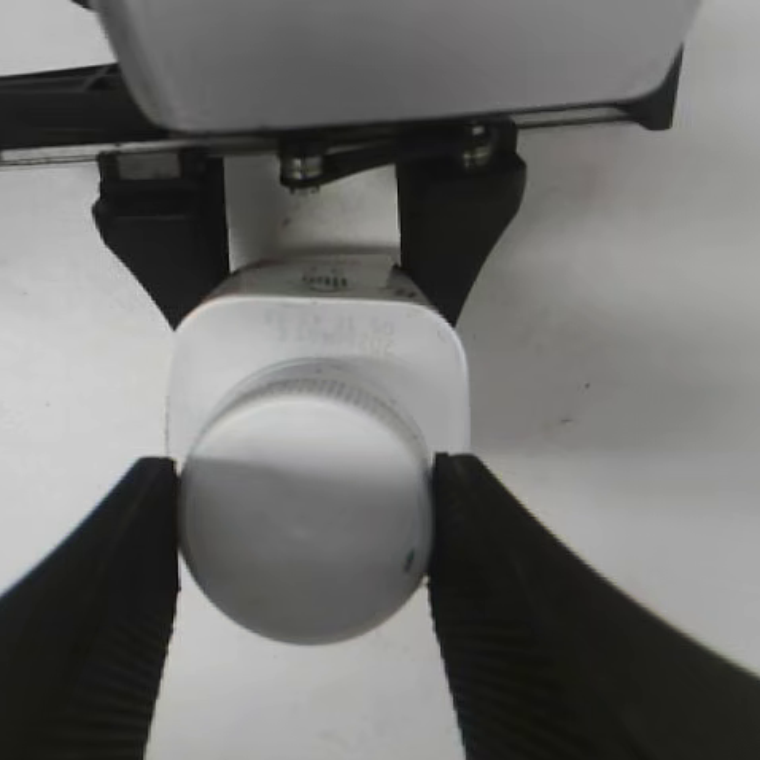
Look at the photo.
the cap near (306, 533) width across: 36 millimetres
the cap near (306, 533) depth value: 112 millimetres
